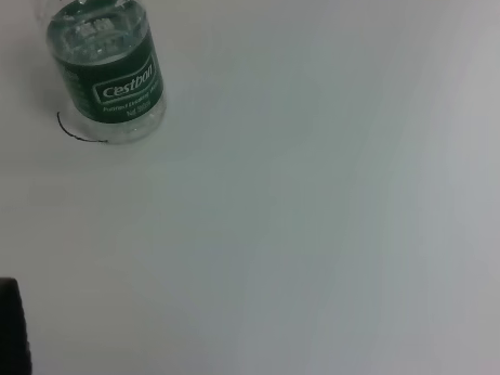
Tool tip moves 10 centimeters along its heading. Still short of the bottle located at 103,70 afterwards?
Yes.
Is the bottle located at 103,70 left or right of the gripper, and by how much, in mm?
99 millimeters left.
